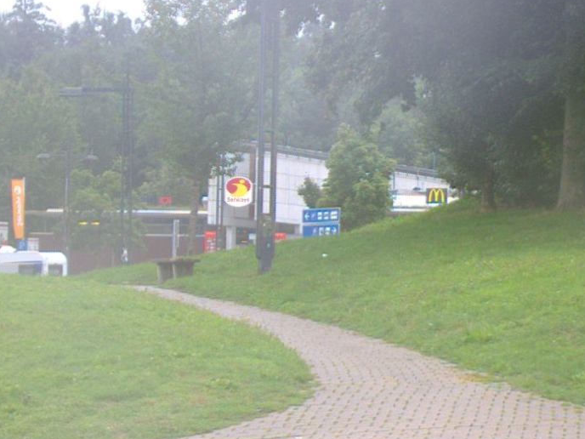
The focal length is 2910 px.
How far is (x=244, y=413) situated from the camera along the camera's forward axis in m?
23.8

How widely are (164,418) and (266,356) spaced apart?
333 centimetres

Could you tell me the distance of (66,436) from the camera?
909 inches

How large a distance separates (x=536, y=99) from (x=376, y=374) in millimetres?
23503

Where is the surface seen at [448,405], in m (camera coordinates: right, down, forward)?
(1.29, 1.53, 24.21)

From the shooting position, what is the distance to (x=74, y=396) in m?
25.1

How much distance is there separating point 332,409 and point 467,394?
1.54 metres

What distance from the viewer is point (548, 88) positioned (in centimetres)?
4982

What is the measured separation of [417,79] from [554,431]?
90.9ft

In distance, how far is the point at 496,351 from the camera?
29334mm

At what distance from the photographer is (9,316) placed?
1114 inches

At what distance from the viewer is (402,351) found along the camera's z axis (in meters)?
30.6

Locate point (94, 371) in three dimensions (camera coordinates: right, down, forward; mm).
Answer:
(-1759, 1343, 25870)

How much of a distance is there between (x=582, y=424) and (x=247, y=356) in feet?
16.6

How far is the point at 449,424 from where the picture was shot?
74.8 ft

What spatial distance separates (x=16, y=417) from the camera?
955 inches

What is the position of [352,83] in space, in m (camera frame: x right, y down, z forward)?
(1.17, -2.64, 57.29)
